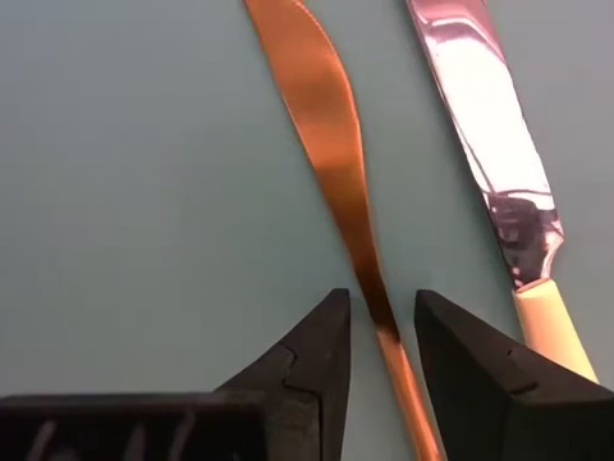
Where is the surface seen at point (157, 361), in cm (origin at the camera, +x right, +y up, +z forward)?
(-4.2, -3.7, 12.1)

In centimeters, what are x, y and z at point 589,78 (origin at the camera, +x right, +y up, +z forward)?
(6.4, 3.5, 8.8)

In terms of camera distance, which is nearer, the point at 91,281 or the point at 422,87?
the point at 422,87

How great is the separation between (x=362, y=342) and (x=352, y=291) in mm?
16

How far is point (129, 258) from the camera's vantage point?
0.112m

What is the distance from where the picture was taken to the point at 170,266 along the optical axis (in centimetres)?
11.2

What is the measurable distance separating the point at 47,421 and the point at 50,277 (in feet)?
0.299

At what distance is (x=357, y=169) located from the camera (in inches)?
3.90

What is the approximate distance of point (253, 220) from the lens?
106mm

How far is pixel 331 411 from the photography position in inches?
2.65

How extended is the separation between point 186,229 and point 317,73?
0.050m

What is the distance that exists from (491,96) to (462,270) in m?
0.044

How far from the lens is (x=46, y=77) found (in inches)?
3.90

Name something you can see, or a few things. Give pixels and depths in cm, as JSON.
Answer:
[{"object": "thin gold-copper knife", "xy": [342, 167], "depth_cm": 9.9}]

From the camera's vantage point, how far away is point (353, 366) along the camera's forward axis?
11.7cm

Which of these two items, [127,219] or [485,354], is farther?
[127,219]

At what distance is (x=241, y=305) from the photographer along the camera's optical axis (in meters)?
0.113
